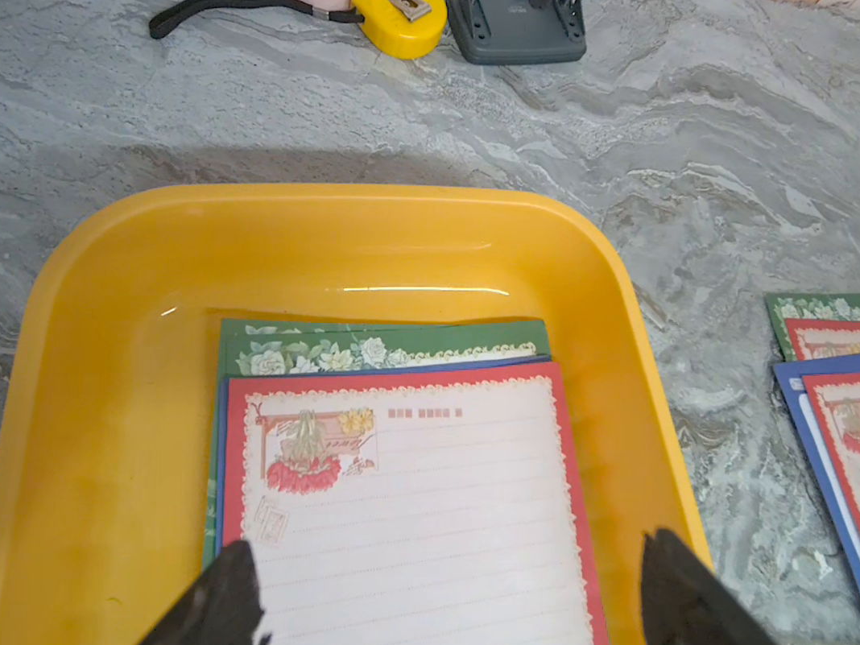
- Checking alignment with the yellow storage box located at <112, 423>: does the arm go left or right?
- Left.
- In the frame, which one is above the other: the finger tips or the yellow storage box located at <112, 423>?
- The yellow storage box located at <112, 423>.
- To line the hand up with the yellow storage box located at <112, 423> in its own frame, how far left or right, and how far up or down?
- Left: 143 millimetres, down: 76 millimetres.
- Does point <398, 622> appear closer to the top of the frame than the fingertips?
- No.
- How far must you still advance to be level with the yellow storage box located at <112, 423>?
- 110 millimetres.
